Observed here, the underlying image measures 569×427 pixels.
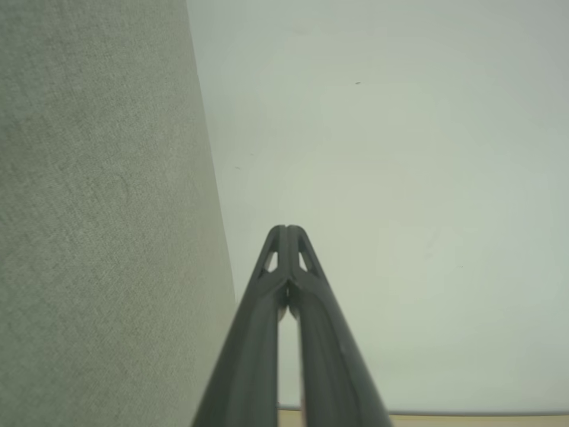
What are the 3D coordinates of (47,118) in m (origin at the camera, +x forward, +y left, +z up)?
(0.140, 0.120, 0.048)

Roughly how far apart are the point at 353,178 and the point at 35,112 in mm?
510

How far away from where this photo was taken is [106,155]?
184mm

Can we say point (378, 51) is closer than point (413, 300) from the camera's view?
Yes

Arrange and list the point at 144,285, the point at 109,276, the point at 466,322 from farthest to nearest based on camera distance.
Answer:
the point at 466,322 > the point at 144,285 > the point at 109,276

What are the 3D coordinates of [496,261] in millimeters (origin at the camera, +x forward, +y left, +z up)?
(634, -472, -107)

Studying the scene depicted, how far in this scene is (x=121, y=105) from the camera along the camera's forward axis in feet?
0.66

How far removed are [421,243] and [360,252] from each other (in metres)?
0.13

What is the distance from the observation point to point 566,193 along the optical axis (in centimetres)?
55.3

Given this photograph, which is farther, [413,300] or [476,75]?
[413,300]

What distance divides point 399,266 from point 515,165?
0.30m

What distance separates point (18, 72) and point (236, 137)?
45.0 centimetres

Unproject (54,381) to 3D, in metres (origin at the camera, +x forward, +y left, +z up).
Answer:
(0.146, 0.127, -0.093)

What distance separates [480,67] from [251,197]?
0.46m

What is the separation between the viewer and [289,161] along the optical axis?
1.875 ft

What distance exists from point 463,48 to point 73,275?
23.47 inches

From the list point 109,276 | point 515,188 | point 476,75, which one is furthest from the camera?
point 515,188

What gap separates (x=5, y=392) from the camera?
0.12 metres

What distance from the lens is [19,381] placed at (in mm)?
126

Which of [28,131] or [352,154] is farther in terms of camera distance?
[352,154]

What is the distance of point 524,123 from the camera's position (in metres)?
0.51

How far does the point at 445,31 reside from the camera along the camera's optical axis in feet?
1.53

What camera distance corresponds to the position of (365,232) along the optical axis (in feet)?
2.04
